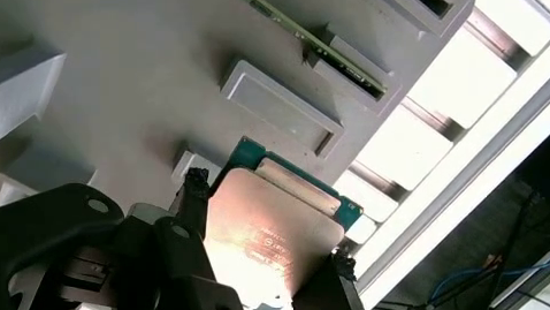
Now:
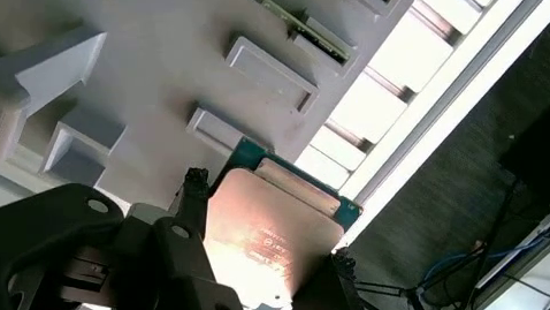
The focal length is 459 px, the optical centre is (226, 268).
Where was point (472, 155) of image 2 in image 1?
hidden
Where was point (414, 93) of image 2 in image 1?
[463, 130]
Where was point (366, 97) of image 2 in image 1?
[399, 131]
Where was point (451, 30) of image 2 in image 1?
[515, 49]
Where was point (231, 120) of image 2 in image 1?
hidden
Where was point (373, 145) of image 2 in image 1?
[407, 193]
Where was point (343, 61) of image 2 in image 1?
[379, 94]
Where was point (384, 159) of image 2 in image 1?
[421, 209]
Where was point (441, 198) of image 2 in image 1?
hidden
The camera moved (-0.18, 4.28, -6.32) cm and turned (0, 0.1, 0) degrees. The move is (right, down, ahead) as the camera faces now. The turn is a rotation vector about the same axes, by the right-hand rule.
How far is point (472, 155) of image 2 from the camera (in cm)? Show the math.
Same point in image 1: hidden, so can't triangulate
Depth by eye ≈ 118.5 cm
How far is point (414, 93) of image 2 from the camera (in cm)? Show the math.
Same point in image 1: (463, 130)
Lens distortion: small
Without the rotation = (463, 130) rotated by (0, -0.1, 0) degrees = (462, 130)
Shift in x = 462 − 414 = 48 px
Pixels from centre = 462 − 226 = 236 px
Depth = (focal length × move right − pixels from centre × move ahead) ÷ shift = (459 × (-0.18) − 236 × (-6.32)) ÷ 48 = (-82.62 − (-1491.52)) ÷ 48 = 1408.9 ÷ 48 = 29.4 cm
